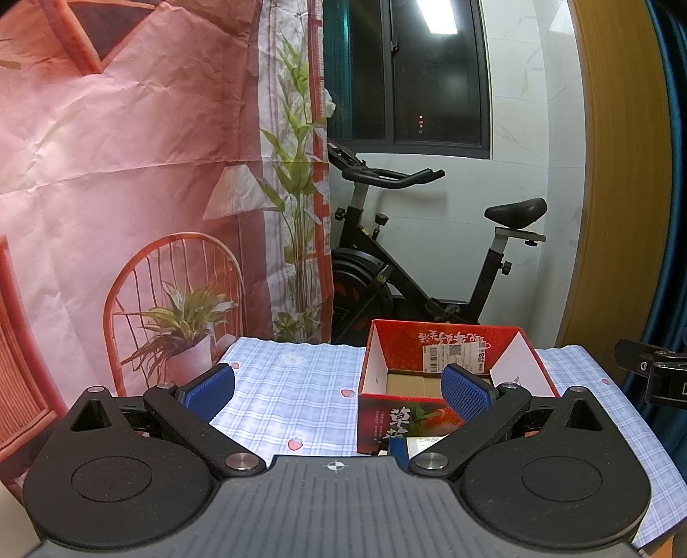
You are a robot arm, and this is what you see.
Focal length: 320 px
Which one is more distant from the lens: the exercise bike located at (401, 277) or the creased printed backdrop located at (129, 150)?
the exercise bike

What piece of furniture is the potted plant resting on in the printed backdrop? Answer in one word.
Chair

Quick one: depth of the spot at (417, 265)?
151 cm

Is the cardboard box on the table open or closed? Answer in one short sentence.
The cardboard box is open.

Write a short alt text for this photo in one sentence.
A robot gripper faces a table with a checked cloth and a box, with an exercise bike and a printed backdrop behind it.

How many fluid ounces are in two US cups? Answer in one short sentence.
Two US cups equal 16 US fluid ounces.

